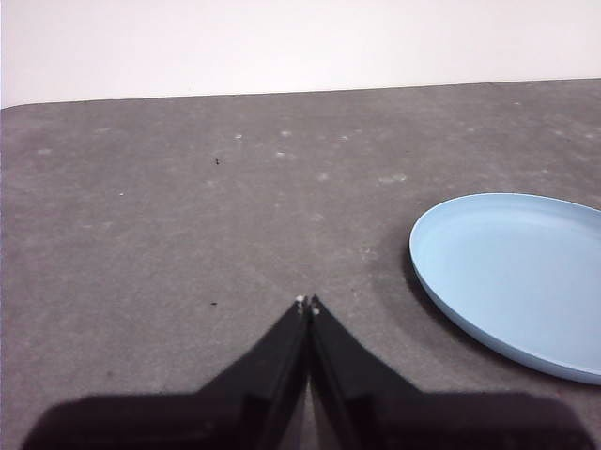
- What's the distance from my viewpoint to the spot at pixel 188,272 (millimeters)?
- 329 millimeters
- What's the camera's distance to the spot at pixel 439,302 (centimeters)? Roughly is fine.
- 28 centimeters
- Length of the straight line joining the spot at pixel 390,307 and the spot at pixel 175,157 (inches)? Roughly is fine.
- 13 inches
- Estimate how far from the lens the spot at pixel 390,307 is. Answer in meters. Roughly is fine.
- 0.30 meters
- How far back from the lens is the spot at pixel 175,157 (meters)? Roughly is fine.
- 0.51 meters
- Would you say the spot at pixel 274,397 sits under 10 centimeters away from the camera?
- Yes
